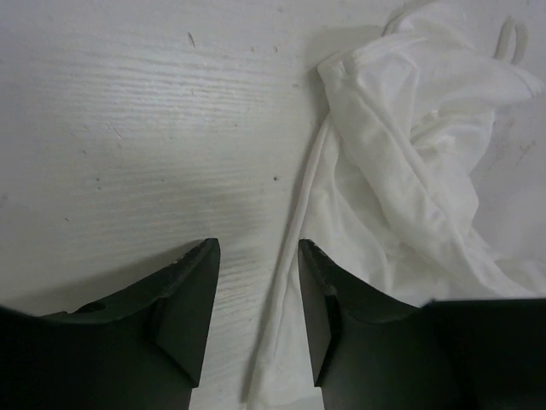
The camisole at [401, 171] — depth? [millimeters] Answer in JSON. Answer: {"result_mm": 170}
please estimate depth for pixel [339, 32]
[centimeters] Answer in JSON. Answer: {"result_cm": 18.4}
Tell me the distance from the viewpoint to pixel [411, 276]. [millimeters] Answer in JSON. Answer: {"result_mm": 232}
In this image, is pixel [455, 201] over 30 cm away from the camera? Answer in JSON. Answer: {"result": false}
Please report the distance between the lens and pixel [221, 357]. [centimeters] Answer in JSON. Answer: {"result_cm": 16.4}
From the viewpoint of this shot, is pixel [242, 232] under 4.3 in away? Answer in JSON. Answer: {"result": false}
